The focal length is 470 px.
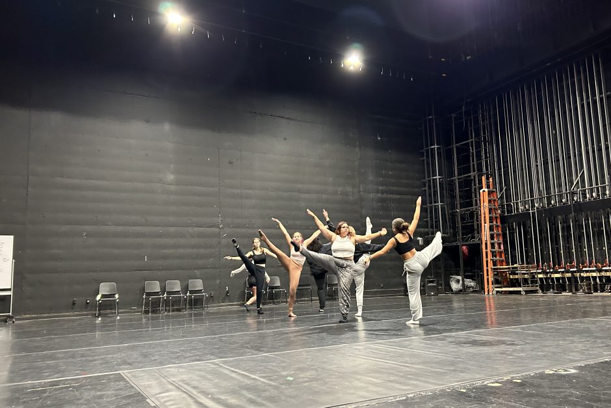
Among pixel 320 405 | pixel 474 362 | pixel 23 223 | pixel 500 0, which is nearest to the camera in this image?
pixel 320 405

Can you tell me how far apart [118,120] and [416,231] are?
32.8ft

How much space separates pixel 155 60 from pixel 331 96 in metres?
5.48

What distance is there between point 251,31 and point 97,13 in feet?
12.7

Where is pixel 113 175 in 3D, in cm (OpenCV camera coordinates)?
(-475, -71, 1170)

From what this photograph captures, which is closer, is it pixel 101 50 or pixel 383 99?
pixel 101 50

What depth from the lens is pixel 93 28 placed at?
11758 mm

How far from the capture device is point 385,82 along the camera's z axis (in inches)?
636

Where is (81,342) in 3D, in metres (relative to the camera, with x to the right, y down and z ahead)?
(-2.82, 1.74, 5.96)

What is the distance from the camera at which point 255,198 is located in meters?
13.4

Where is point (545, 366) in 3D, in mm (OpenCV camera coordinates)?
(1733, 1168, 3416)

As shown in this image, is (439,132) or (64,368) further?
(439,132)

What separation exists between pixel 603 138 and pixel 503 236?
4.17m

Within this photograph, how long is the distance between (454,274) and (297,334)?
1150 centimetres

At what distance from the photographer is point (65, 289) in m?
10.7

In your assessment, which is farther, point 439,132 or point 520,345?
point 439,132

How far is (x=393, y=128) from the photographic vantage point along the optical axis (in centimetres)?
1623

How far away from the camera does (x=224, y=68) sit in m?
13.5

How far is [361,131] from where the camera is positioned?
15.5m

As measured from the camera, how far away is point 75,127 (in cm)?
1141

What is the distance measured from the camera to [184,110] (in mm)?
12812

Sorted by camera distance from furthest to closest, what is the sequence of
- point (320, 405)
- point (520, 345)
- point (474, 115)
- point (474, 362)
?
point (474, 115) > point (520, 345) > point (474, 362) > point (320, 405)

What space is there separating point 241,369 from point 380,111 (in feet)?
44.2
